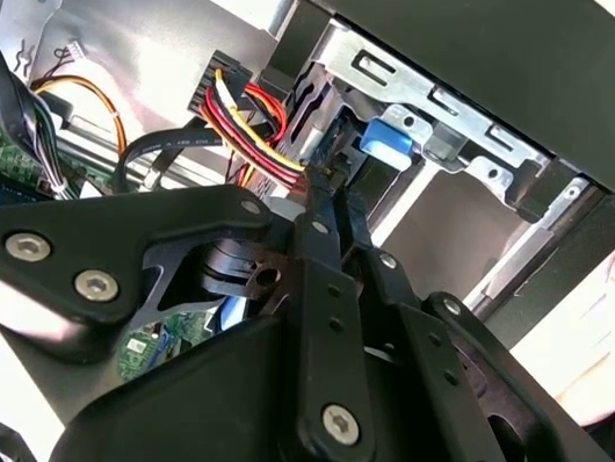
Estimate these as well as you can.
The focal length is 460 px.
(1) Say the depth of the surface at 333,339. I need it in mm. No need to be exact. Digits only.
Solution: 79
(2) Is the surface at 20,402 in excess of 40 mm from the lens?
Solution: Yes.
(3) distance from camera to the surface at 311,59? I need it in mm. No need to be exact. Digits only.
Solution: 125
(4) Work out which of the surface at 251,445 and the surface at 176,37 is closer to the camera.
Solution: surface at 251,445
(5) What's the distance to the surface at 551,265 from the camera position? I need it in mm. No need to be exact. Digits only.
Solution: 158
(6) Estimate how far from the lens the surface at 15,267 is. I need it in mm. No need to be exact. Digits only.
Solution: 65
